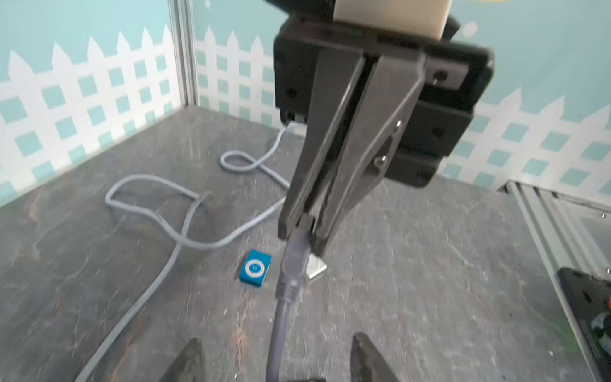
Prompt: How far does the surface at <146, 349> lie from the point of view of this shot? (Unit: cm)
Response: Around 24.0 cm.

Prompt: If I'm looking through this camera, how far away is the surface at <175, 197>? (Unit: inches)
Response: Around 15.9 in.

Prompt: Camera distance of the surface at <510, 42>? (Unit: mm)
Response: Around 480 mm.

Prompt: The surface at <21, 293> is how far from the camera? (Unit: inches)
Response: Around 10.0 in.

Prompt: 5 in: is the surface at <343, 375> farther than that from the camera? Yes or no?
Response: Yes.

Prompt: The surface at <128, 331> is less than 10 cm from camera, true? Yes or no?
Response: No.

